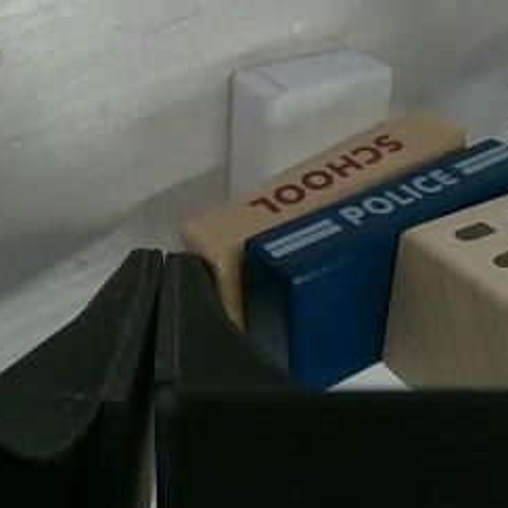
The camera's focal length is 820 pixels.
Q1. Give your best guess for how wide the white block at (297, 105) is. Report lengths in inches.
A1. It measures about 0.9 in.

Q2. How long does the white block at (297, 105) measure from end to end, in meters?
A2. close to 0.035 m

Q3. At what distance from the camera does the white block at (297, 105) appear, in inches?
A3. The white block at (297, 105) sits about 6.3 in away.

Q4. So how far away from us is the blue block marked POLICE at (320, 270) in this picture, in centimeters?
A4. Around 13.7 cm.

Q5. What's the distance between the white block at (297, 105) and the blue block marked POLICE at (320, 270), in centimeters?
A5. Looks like 3.8 cm.

